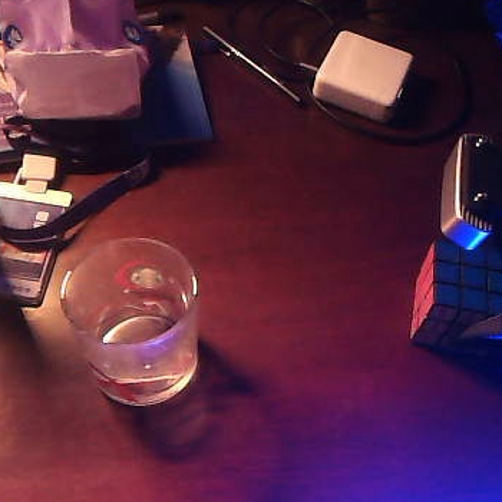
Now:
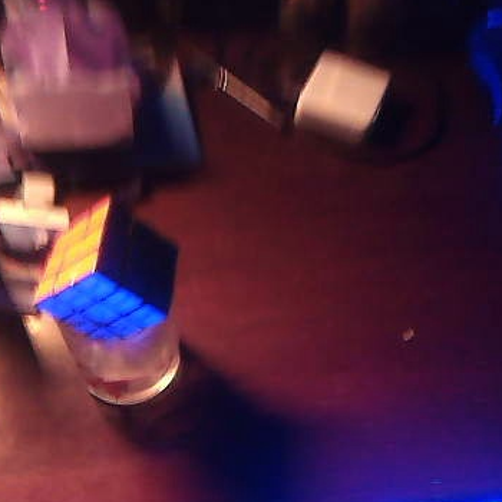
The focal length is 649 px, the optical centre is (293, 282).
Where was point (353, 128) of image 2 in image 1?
[375, 106]
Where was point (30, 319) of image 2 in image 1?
[30, 305]
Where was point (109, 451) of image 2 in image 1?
[116, 453]
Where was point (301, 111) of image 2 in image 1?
[319, 87]
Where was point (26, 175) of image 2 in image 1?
[25, 150]
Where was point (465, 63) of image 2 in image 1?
[490, 40]
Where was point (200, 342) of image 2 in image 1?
[213, 337]
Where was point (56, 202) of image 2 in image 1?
[57, 178]
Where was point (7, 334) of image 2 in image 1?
[5, 322]
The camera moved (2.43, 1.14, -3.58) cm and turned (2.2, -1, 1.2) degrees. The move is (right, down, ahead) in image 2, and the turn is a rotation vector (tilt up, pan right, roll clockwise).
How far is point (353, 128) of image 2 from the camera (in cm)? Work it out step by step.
Match in image 1: (375, 106)
Lens distortion: small
Without the rotation = (375, 106) rotated by (-2.2, 1, -1.2) degrees = (382, 130)
Disparity in x = 382 - 353 = 29 px
Pixels from centre = 382 - 293 = 89 px
Depth = (focal length * move right - pixels from centre * move ahead) / disparity = (649 * 2.43 - 89 * (-3.58)) / 29 = (1577.07 - (-318.62)) / 29 = 1895.69 / 29 = 65.4 cm
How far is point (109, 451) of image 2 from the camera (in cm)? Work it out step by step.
Match in image 1: (116, 453)
Lens distortion: small
Without the rotation = (116, 453) rotated by (-2.2, 1, -1.2) degrees = (130, 483)
Disparity in y = 483 - 451 = 32 px
Pixels from centre = 483 - 282 = 201 px
Depth = (focal length * move down - pixels from centre * move ahead) / disparity = (649 * 1.14 - 201 * (-3.58)) / 32 = (739.86 - (-719.58)) / 32 = 1459.44 / 32 = 45.6 cm
